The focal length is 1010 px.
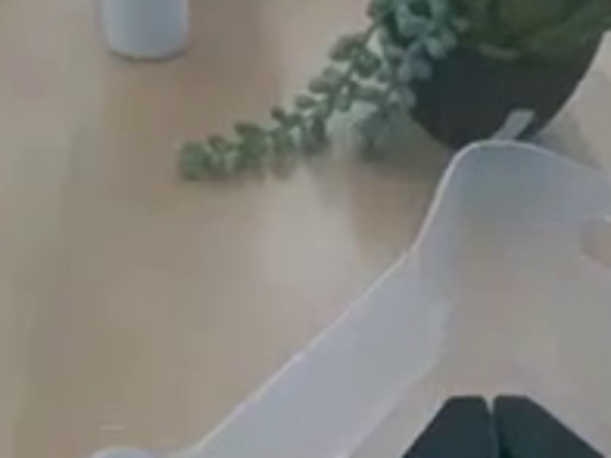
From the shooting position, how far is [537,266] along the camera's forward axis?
0.35 meters

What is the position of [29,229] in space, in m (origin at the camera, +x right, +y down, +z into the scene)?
(-0.105, 0.001, 0.401)

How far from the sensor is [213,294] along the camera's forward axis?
37.9 cm

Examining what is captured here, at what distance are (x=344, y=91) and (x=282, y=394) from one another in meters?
0.20

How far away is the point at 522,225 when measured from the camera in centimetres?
34.5

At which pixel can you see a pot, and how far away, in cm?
[500,85], 43.0 cm

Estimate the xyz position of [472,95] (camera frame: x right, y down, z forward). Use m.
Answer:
(0.072, -0.057, 0.437)

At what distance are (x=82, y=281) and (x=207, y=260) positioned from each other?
47mm

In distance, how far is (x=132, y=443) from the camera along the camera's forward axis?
0.32m

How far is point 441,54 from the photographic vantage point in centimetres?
42.2

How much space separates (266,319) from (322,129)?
120 mm

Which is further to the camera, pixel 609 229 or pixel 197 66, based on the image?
pixel 197 66

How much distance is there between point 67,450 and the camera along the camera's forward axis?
318 mm

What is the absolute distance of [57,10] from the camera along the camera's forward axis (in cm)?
54.4

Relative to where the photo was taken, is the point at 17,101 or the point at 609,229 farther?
the point at 17,101

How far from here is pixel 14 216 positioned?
0.41 m

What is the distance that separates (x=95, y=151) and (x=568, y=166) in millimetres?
214

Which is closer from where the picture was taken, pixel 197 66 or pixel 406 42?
pixel 406 42
